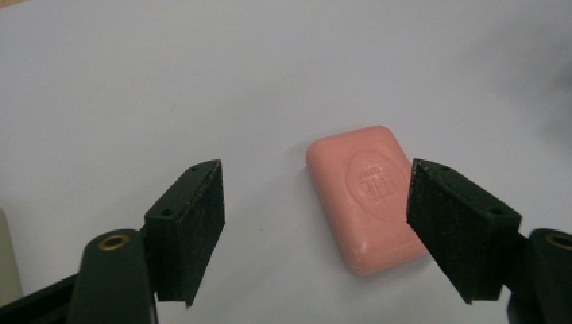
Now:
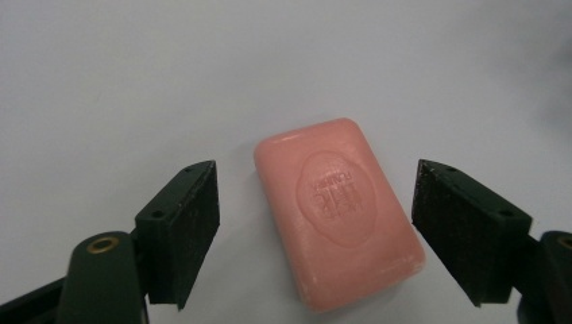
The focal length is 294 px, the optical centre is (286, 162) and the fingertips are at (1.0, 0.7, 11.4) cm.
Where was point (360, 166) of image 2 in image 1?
[395, 162]
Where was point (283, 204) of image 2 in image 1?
[335, 189]
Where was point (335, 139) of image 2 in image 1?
[373, 141]
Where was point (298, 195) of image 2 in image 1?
[347, 182]
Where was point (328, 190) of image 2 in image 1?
[371, 179]
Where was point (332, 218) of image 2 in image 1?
[375, 199]
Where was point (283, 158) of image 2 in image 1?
[334, 154]
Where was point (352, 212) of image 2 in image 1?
[391, 196]
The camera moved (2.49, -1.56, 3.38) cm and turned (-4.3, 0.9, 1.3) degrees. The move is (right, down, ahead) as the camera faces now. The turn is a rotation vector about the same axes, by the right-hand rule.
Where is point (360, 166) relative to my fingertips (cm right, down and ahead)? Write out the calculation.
Same point in image 1: (395, 162)
Lens distortion: small
Corrected for the turn = (395, 162) rotated by (4.3, -0.9, -1.3) degrees = (390, 138)
Parallax in x = 390 - 360 = 30 px
Pixels from centre = 390 - 286 = 104 px
Depth = (focal length * move right - pixels from centre * move ahead) / parallax = (294 * 2.49 - 104 * 3.38) / 30 = (732.06 - 351.52) / 30 = 380.54 / 30 = 12.7 cm
Right of the camera = (x - centre x) * depth / focal length = (360 - 286) * 12.7 / 294 = 3.2 cm
Down from the camera = (y - centre y) * depth / focal length = (166 - 162) * 12.7 / 294 = 0.2 cm
Offset = (right, down, depth) - fingertips = (3.2, 0.2, 12.7) - (1.0, 0.7, 11.4) = (2.2, -0.5, 1.3) cm
Between the fingers? maybe
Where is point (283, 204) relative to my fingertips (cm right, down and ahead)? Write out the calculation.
Same point in image 1: (335, 189)
Lens distortion: small
Corrected for the turn = (335, 189) rotated by (4.3, -0.9, -1.3) degrees = (330, 166)
Parallax in x = 330 - 283 = 47 px
Pixels from centre = 330 - 286 = 44 px
Depth = (focal length * move right - pixels from centre * move ahead) / parallax = (294 * 2.49 - 44 * 3.38) / 47 = (732.06 - 148.72) / 47 = 583.34 / 47 = 12.4 cm
Right of the camera = (x - centre x) * depth / focal length = (283 - 286) * 12.4 / 294 = -0.1 cm
Down from the camera = (y - centre y) * depth / focal length = (204 - 162) * 12.4 / 294 = 1.8 cm
Offset = (right, down, depth) - fingertips = (-0.1, 1.8, 12.4) - (1.0, 0.7, 11.4) = (-1.1, 1.1, 1.0) cm
Between the fingers? maybe
